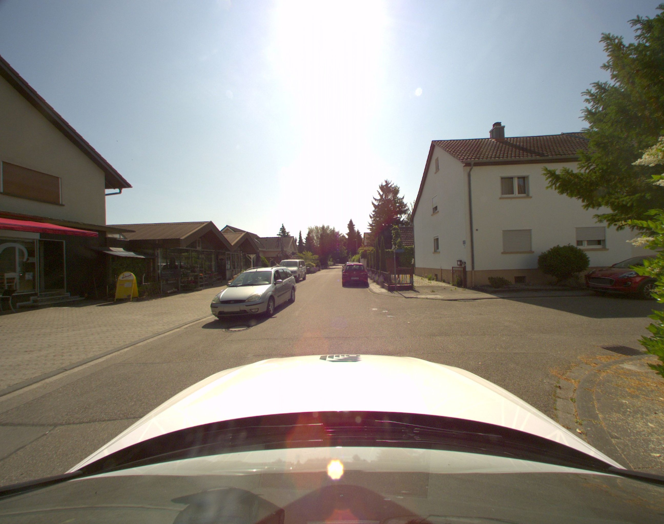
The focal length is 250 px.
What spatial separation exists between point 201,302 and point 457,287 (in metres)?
12.5

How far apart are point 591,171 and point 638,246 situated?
62.9 inches

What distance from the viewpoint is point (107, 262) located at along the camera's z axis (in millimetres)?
13473

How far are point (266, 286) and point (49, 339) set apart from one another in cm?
515

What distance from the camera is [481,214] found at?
1289 centimetres

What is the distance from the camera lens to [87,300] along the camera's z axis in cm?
1206

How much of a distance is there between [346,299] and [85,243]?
13328 mm

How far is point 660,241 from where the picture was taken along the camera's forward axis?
6.90 ft

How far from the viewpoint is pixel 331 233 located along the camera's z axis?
66739mm

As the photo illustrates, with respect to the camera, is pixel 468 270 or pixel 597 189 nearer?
pixel 597 189

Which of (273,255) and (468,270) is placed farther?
(273,255)

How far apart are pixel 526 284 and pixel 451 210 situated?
5.35 meters

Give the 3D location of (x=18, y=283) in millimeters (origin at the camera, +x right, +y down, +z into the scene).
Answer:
(-13301, 952, 10391)

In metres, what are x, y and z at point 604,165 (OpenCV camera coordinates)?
(3.24, -1.14, 3.01)

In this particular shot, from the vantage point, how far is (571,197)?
355 centimetres

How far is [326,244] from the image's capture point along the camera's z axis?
216ft

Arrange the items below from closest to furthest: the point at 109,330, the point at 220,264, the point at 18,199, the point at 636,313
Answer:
the point at 636,313
the point at 109,330
the point at 18,199
the point at 220,264

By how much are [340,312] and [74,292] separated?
43.3 ft

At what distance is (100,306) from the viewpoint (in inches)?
412

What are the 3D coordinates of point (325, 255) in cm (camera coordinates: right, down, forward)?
(-282, -131, 6308)

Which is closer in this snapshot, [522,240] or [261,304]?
[261,304]

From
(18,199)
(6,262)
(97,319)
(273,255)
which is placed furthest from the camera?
(273,255)

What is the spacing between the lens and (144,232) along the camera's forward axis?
16425mm
